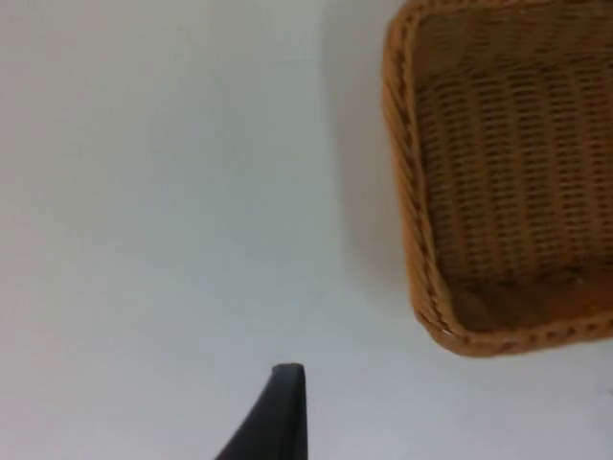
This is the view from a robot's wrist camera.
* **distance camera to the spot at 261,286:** 36.4 centimeters
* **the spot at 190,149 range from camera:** 36.1 centimeters
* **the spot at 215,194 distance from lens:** 36.2 centimeters
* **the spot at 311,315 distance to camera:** 36.8 centimeters
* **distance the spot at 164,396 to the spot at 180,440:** 2.8 centimeters
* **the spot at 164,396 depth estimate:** 35.1 centimeters
